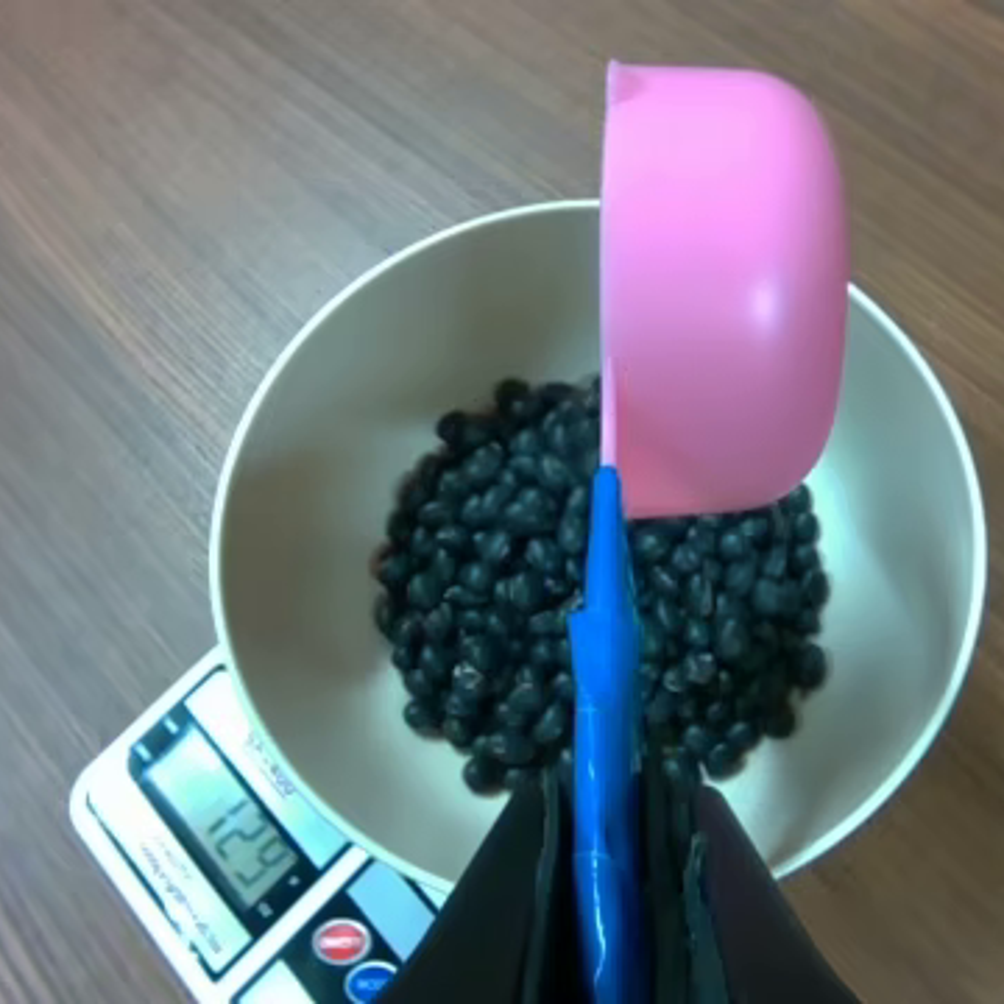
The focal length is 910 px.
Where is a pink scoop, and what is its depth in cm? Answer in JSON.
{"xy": [723, 193], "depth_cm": 12.0}
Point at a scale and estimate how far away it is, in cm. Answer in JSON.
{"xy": [283, 918], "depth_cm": 24.2}
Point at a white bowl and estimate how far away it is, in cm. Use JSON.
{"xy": [469, 316], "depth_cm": 24.6}
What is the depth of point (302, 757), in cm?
18.3
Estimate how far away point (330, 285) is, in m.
0.350
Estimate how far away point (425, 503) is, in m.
0.251
